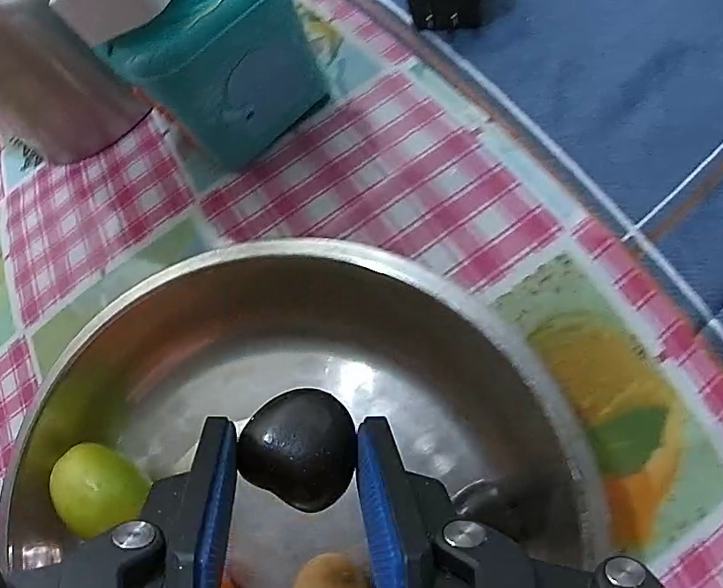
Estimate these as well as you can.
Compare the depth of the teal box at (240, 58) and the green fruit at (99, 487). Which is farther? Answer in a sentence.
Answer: Of the teal box at (240, 58) and the green fruit at (99, 487), the more remote from the camera is the teal box.
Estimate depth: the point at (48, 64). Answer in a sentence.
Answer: The point at (48, 64) lies at roughly 24.5 centimetres from the camera.
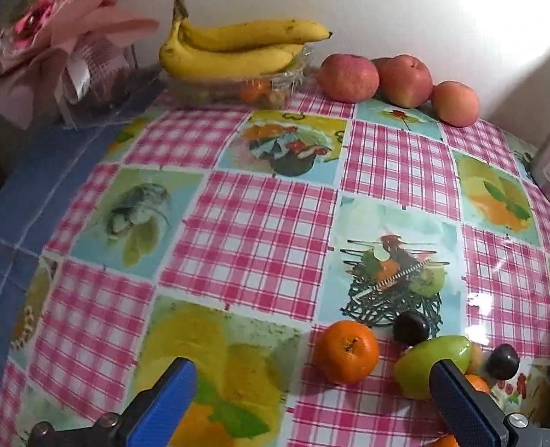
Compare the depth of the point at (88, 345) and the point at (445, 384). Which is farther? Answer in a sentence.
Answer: Of the point at (88, 345) and the point at (445, 384), the more remote from the camera is the point at (88, 345).
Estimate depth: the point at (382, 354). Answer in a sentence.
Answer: The point at (382, 354) lies at roughly 17.1 centimetres from the camera.
